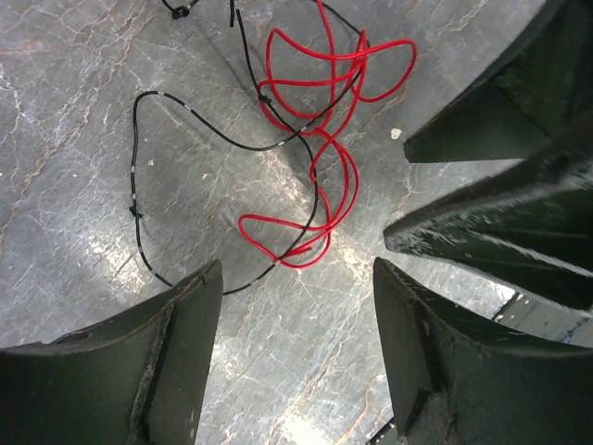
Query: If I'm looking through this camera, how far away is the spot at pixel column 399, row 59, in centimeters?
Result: 20.8 cm
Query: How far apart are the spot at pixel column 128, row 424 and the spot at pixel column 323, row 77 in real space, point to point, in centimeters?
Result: 17.9 cm
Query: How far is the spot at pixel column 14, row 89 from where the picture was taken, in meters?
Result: 0.155 m
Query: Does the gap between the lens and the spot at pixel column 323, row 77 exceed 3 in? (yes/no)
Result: yes
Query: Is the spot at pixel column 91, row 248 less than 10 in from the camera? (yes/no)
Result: yes
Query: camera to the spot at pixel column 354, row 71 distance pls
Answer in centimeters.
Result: 19.7 cm
